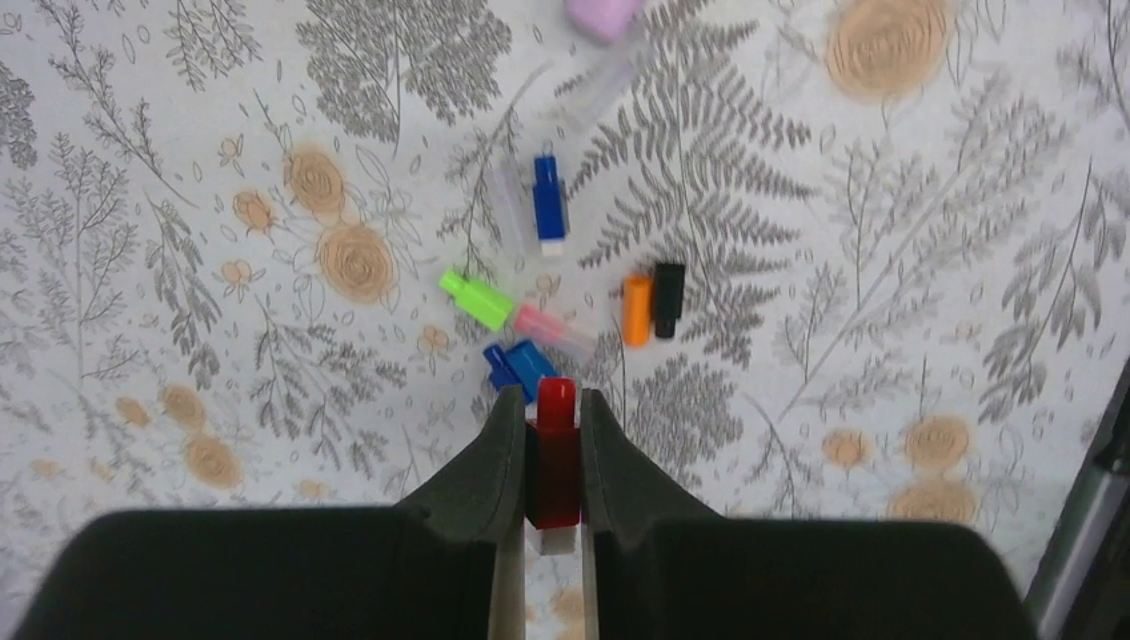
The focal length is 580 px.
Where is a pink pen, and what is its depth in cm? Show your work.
Position in the image: (535, 323)
Opposite edges: (517, 315), (593, 354)
Size in pixels = sqrt((593 - 517)^2 + (354 - 315)^2) = 85 px
Physical size: about 4.1 cm
Distance = focal length * physical size / size in pixels = 580 * 4.1 / 85 = 28.0 cm
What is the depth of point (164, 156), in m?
0.270
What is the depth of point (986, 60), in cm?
19.7
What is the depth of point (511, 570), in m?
0.079
